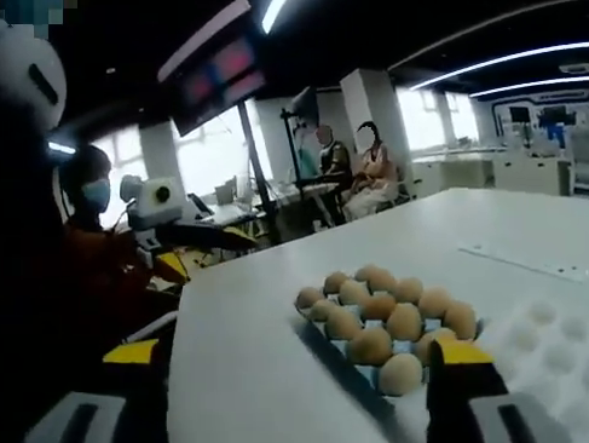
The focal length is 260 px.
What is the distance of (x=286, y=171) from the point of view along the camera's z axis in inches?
186.25

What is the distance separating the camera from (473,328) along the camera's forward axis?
0.653 feet

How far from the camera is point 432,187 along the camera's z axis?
2.964m

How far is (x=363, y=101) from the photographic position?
153.38 inches

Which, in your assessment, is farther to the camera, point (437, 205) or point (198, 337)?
point (437, 205)

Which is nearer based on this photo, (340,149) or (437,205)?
(437,205)

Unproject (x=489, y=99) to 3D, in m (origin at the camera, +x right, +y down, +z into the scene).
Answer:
(5.355, -3.410, 4.885)

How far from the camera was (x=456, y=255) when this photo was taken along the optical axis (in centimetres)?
42.5

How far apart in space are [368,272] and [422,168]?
3240 mm

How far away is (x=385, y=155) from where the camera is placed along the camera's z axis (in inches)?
89.12

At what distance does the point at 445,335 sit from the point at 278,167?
183.76 inches

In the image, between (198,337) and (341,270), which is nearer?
(198,337)

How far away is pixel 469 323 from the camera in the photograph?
0.659 ft

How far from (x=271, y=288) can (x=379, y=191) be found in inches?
79.72

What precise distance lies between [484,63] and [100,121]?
6.944m

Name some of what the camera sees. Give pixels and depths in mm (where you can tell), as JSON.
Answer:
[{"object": "pale blue egg tray", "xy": [340, 345], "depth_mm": 242}, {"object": "white dimpled tray", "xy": [566, 351]}]

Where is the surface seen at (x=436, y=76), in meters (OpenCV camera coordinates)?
(3.059, -3.172, 4.252)

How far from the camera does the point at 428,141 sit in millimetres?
5006
